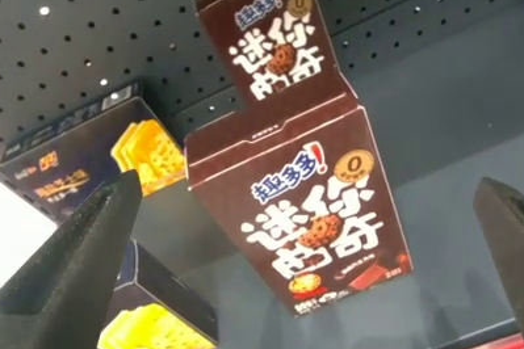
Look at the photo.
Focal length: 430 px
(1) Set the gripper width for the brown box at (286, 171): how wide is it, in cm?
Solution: 9 centimeters
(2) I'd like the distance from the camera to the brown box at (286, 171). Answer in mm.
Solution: 207 millimeters
